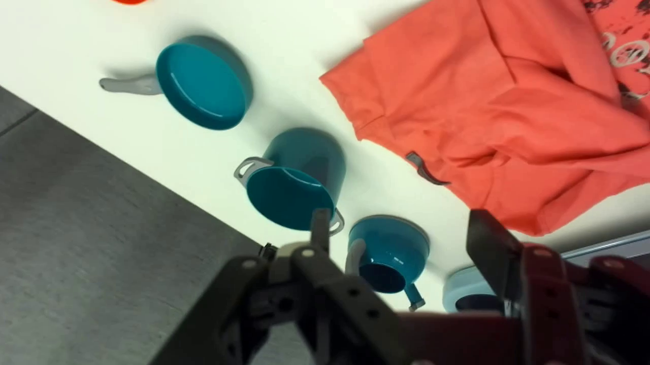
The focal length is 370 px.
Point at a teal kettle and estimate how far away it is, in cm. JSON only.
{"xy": [401, 243], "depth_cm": 53.5}
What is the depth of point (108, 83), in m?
0.479
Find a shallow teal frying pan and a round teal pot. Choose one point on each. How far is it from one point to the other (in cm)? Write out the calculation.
Shallow teal frying pan: at (202, 86), depth ≈ 46.7 cm
Round teal pot: at (312, 152), depth ≈ 45.1 cm
Offset in the image plane ≈ 16.1 cm
Depth offset = 46.7 − 45.1 = 1.6 cm
Distance = √(offset in the image plane² + depth offset²) = √(16.1² + 1.6²) = 16.2 cm
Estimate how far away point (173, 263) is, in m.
0.858
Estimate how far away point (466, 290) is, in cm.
56.1
